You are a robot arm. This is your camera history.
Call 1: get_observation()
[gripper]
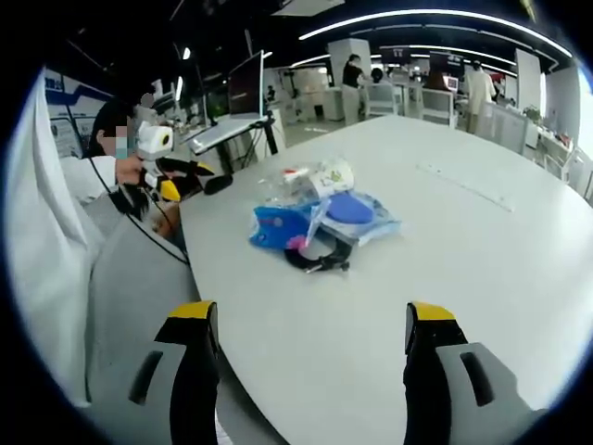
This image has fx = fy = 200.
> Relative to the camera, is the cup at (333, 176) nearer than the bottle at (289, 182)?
yes
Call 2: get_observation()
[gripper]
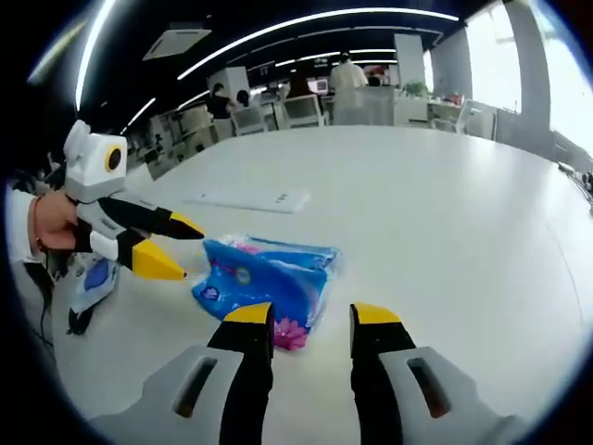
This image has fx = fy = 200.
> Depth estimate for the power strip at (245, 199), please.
Its depth is about 33.2 cm.
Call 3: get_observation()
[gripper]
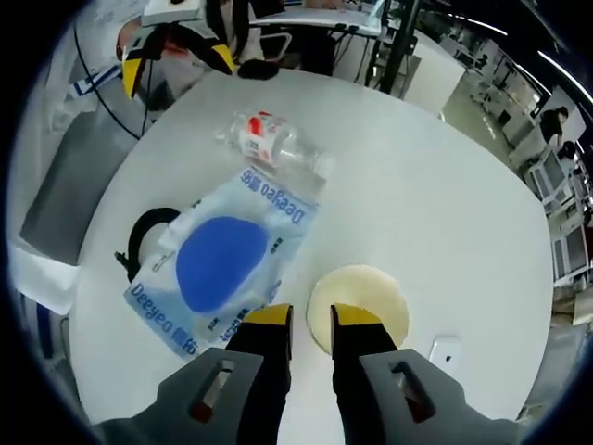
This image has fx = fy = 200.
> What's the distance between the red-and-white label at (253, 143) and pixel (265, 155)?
Best guess: 1.9 cm.
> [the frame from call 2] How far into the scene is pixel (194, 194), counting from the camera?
Maybe 40.8 cm.
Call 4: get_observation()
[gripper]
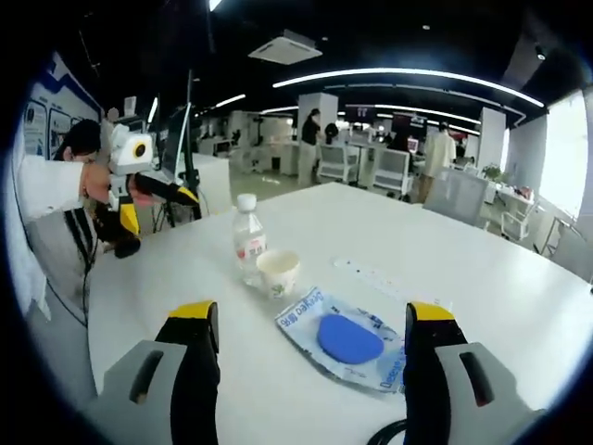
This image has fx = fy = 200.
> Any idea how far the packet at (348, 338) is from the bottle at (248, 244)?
Close to 22.1 cm.
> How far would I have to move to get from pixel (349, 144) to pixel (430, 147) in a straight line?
It's about 148.3 cm.
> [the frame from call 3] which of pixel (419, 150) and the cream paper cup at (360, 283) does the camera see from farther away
Looks like pixel (419, 150).
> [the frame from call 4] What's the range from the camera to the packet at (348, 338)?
24.8 cm.
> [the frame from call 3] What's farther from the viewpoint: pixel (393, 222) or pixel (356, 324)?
Looks like pixel (393, 222).
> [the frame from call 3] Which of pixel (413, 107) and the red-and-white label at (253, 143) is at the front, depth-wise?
The red-and-white label at (253, 143) is in front.
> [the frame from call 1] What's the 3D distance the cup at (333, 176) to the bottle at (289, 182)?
roughly 10.8 cm
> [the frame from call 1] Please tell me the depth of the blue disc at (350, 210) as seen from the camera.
The depth is 34.2 cm.
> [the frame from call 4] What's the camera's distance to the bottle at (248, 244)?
About 31.9 cm from the camera.
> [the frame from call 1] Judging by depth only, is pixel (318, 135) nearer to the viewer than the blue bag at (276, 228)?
no
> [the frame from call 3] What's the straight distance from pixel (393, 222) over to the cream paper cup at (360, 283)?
About 13.1 cm apart.
